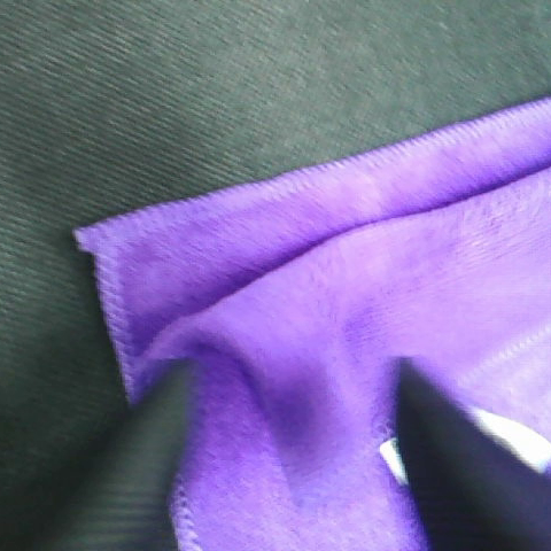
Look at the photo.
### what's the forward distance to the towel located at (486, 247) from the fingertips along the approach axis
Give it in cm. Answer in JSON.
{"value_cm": 6.1}

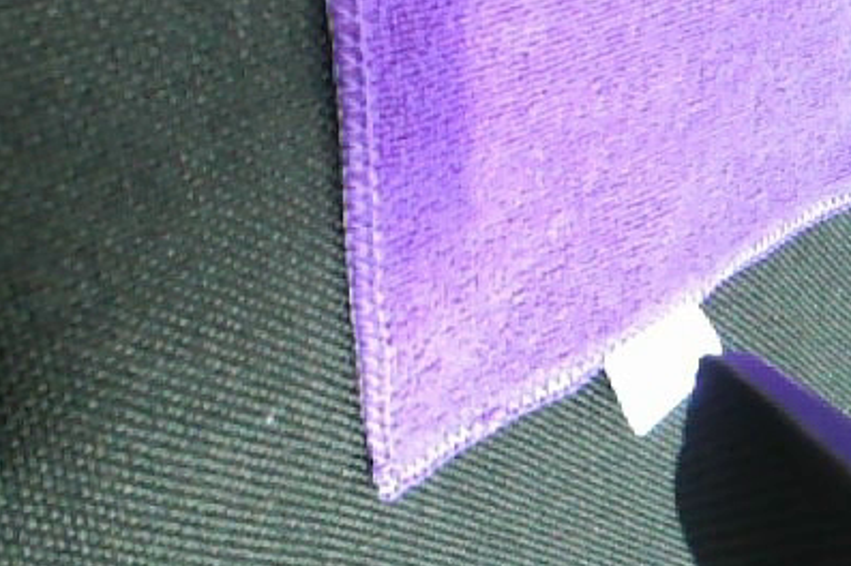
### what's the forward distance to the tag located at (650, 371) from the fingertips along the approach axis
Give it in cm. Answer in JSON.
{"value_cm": 8.0}

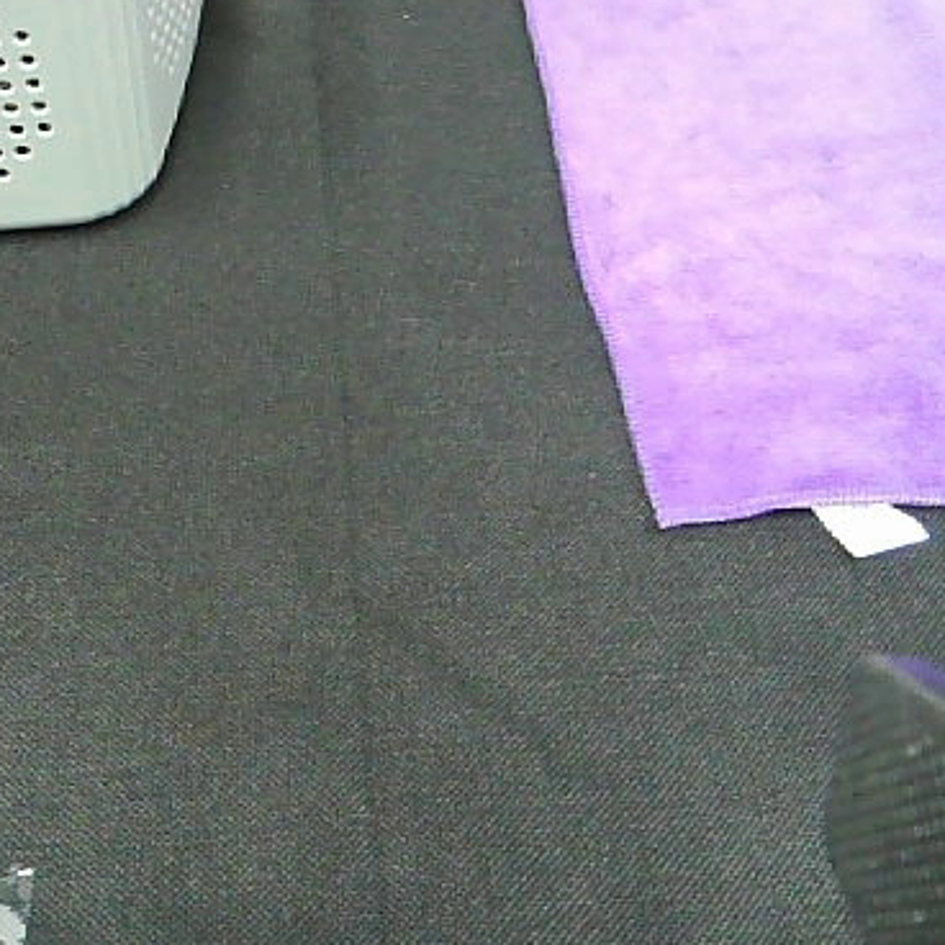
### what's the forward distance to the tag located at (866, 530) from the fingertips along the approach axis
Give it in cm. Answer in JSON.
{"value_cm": 28.7}

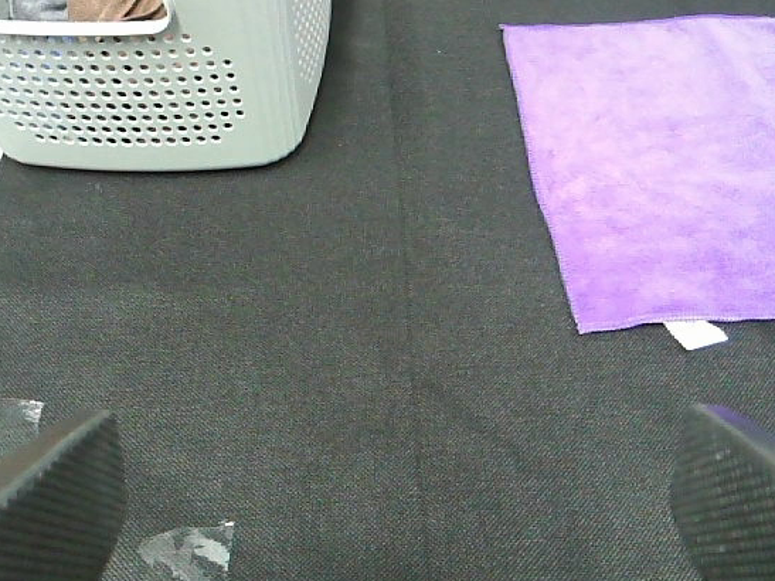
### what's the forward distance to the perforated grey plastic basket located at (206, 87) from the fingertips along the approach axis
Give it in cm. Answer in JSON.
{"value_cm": 37.5}

